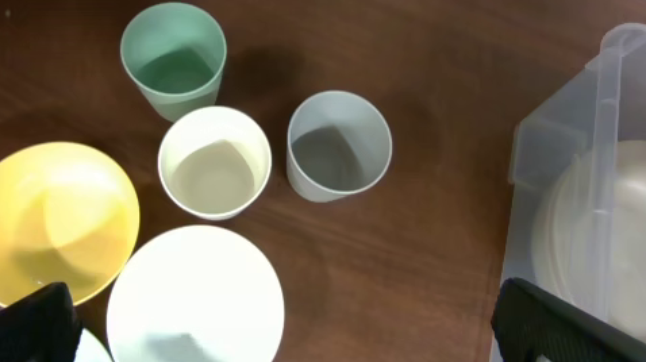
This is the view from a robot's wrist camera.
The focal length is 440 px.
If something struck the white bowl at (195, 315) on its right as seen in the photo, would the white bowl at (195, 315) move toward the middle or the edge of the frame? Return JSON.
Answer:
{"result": "the edge"}
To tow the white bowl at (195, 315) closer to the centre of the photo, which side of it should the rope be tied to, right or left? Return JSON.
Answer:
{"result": "right"}
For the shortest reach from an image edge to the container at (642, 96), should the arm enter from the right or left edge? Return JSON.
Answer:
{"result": "right"}
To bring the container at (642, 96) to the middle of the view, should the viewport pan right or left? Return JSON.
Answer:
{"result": "right"}
